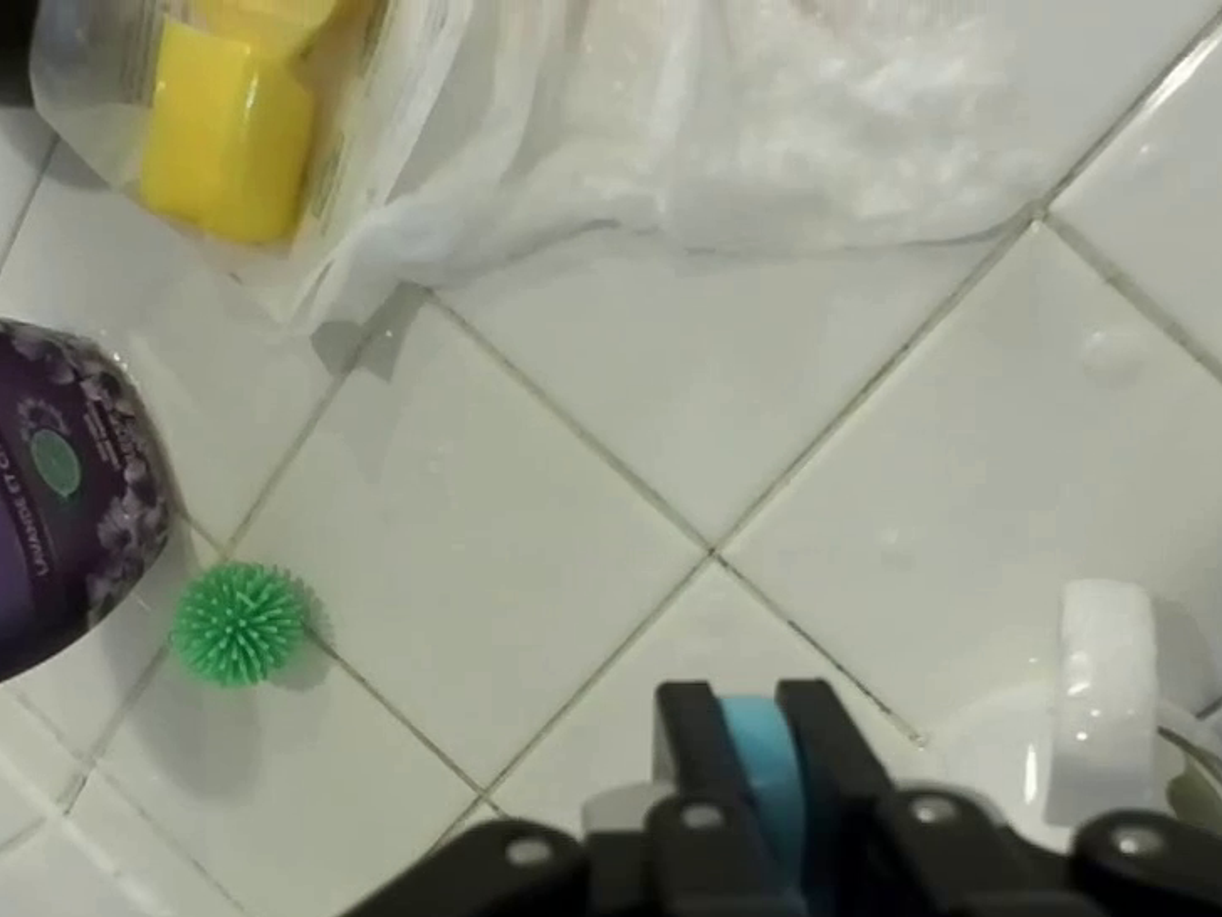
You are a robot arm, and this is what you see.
Operator: Compute the depth of the green spiky ball in camera coordinates. Report lengths in millimeters. Leave out the unit.
Robot: 362
Operator: For my lab report, what is the width of the green spiky ball in millimeters? Leave out the unit.
Robot: 39
